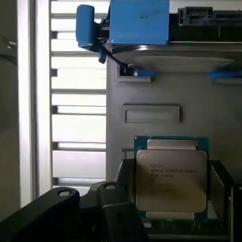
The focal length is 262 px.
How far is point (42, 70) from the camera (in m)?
0.28
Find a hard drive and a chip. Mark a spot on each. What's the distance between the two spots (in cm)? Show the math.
Hard drive: at (203, 44), depth ≈ 12.0 cm
Chip: at (170, 180), depth ≈ 13.6 cm
Offset in the image plane ≈ 6.9 cm
Depth offset = 13.6 - 12.0 = 1.6 cm
Distance = √(offset in the image plane² + depth offset²) = √(6.9² + 1.6²) = 7.1 cm
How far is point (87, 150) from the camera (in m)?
0.28
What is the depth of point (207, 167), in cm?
13.8
